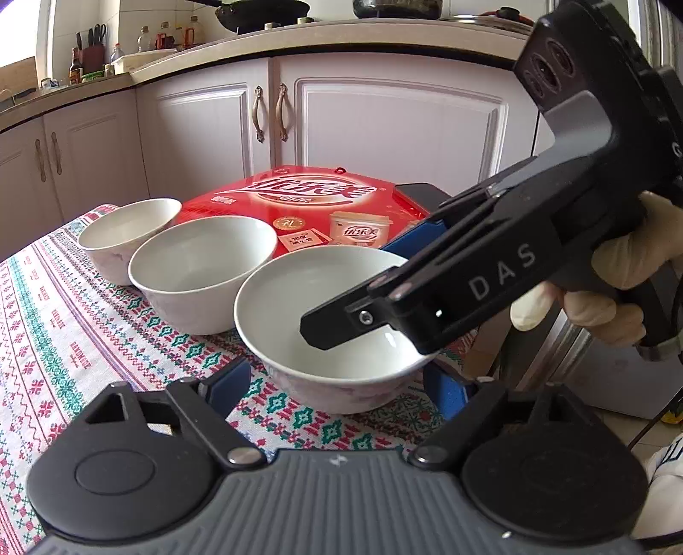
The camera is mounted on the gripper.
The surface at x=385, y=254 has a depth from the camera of 8 inches.
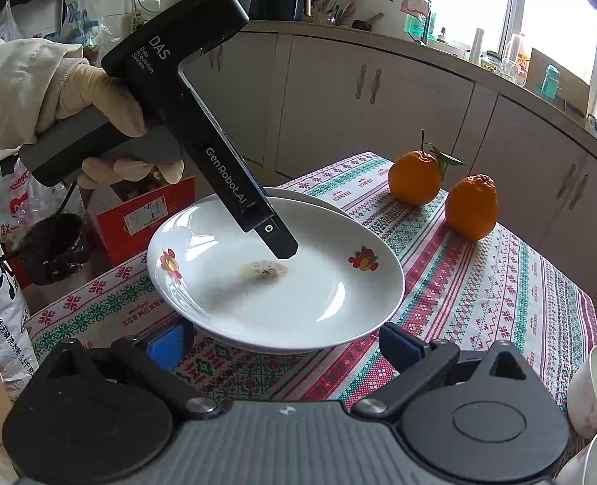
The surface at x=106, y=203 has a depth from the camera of 29 inches.
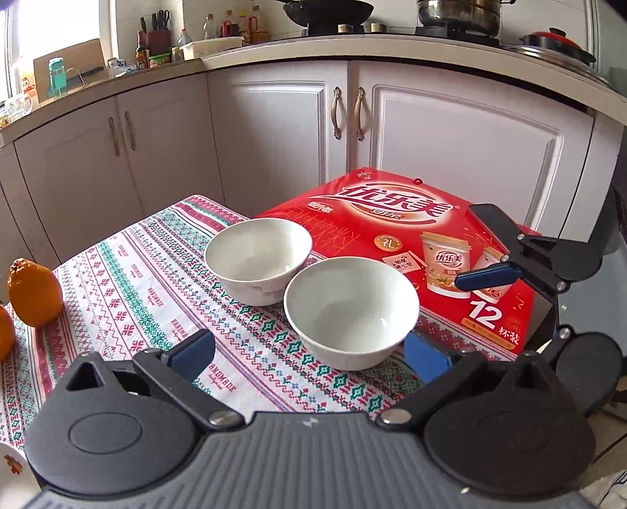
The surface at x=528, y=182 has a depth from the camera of 19 inches.
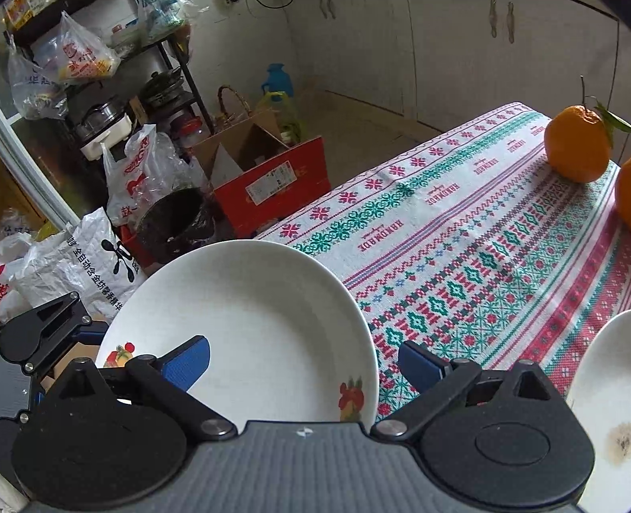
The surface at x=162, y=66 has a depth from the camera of 44 inches.
